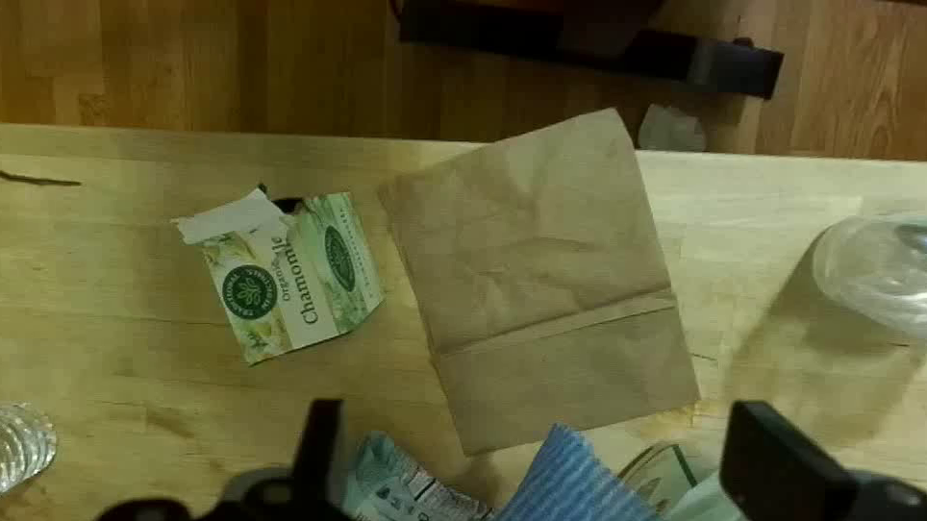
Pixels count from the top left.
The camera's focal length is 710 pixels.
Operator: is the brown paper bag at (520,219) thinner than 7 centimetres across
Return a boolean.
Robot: false
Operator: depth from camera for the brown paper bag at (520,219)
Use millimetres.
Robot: 475 millimetres
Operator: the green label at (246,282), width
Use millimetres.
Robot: 32 millimetres
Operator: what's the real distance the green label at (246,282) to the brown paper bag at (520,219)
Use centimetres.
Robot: 19.1 centimetres
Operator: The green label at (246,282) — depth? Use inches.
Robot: 15.7 inches
